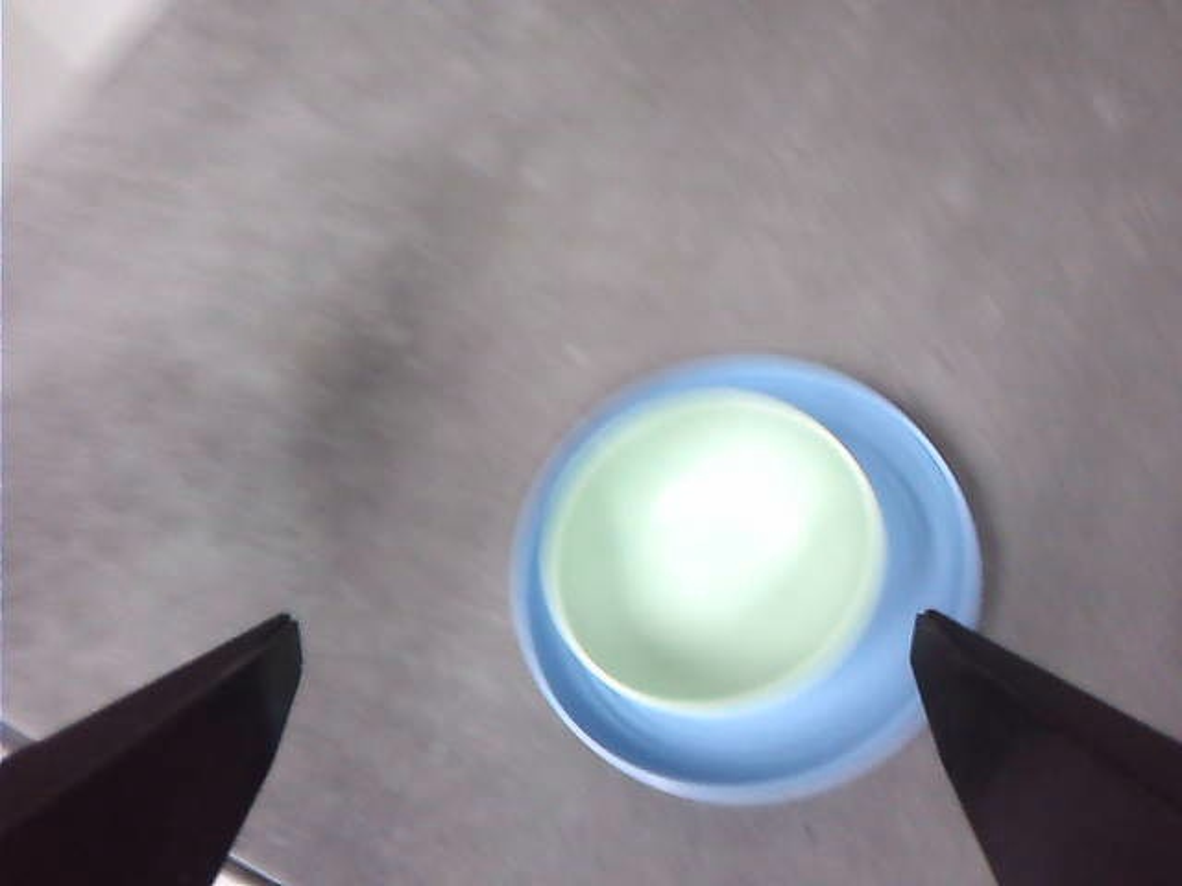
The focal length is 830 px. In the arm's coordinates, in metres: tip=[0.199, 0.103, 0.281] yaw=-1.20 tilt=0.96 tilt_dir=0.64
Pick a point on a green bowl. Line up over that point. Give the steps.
Green bowl: pixel (717, 549)
Where the gripper would land: (831, 830)
Offset right in the picture ≈ -0.036 m
Offset up in the picture ≈ 0.121 m
Picture right, in the arm's axes = (cos(yaw), sin(yaw)) = (cos(-1.20), sin(-1.20)) = (0.362, -0.932)
Picture up, in the arm's axes = (-sin(yaw), cos(yaw)) = (0.932, 0.362)
Move = offset right × picture right + offset up × picture up = -0.036 × (0.362, -0.932) + 0.121 × (0.932, 0.362) = (0.100, 0.077) m
New position = tip + move = (0.199, 0.103) + (0.100, 0.077) = (0.299, 0.180) m
Length of the move = √(0.100² + 0.077²) = 0.126 m
Lined up before moving (within 0.02 m)? 0.126 ≥ 0.02, so no
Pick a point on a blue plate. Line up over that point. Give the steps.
Blue plate: pixel (915, 484)
Where the gripper would land: (831, 830)
Offset right in the picture ≈ 0.057 m
Offset up in the picture ≈ 0.136 m
Picture right, in the arm's axes = (cos(yaw), sin(yaw)) = (cos(-1.20), sin(-1.20)) = (0.362, -0.932)
Picture up, in the arm's axes = (-sin(yaw), cos(yaw)) = (0.932, 0.362)
Move = offset right × picture right + offset up × picture up = 0.057 × (0.362, -0.932) + 0.136 × (0.932, 0.362) = (0.147, -0.004) m
New position = tip + move = (0.199, 0.103) + (0.147, -0.004) = (0.346, 0.099) m
Length of the move = √(0.147² + (-0.004)²) = 0.147 m
Lined up before moving (within 0.02 m)? 0.147 ≥ 0.02, so no
